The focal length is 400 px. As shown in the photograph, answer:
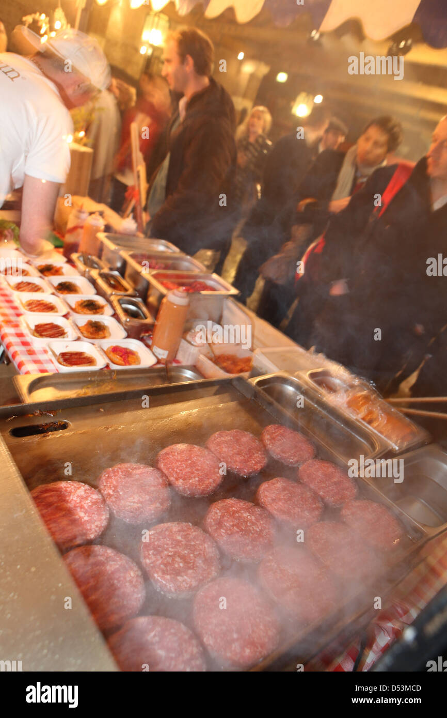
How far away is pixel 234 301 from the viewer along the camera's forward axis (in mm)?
3371

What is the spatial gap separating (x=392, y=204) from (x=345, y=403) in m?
2.44

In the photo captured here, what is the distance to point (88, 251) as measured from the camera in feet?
12.5

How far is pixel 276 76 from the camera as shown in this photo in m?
6.52

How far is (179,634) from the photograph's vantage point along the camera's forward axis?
1.28 metres

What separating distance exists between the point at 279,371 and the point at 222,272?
424 cm

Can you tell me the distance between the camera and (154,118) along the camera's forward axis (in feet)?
23.0

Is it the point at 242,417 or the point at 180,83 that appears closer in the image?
the point at 242,417

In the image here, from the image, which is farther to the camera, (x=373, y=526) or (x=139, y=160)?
(x=139, y=160)

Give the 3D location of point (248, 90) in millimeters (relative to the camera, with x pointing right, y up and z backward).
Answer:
(427, 4572, -6867)

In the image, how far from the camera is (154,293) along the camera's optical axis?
3293 millimetres

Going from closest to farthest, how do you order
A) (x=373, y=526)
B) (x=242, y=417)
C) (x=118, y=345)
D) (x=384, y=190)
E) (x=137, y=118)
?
(x=373, y=526)
(x=242, y=417)
(x=118, y=345)
(x=384, y=190)
(x=137, y=118)

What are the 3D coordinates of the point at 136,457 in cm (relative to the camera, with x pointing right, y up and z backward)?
(-39, -44, -180)

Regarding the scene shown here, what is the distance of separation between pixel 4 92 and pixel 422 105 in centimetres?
460

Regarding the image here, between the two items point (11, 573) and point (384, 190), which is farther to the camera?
point (384, 190)

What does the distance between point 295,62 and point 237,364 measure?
585 centimetres

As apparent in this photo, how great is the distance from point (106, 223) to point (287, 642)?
4.00 metres

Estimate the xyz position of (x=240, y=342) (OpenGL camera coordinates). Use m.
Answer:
(0.13, 0.12, -3.02)

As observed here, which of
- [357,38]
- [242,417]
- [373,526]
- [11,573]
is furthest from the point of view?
[357,38]

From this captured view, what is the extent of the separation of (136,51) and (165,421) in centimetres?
789

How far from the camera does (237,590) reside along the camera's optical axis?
148 cm

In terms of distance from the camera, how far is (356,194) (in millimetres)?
4469

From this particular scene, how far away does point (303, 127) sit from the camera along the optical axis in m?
6.26
